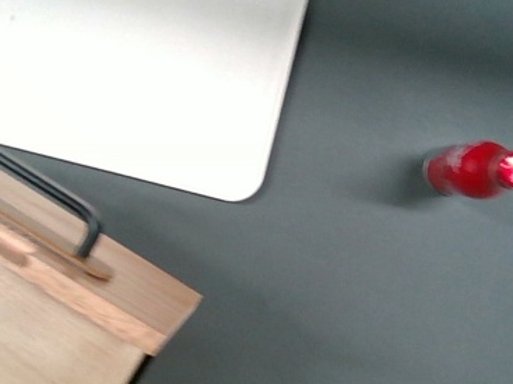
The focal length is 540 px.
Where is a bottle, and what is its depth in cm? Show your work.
Location: (480, 169)
Edge pixels: (482, 141), (482, 197)
Apparent size = 197 − 141 = 56 px
Actual size ≈ 4.8 cm
Distance from the camera = focal length × actual size / apparent size = 540 × 4.8 / 56 = 46.3 cm
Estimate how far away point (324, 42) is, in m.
0.577
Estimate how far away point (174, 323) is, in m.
0.350
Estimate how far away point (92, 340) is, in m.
0.414
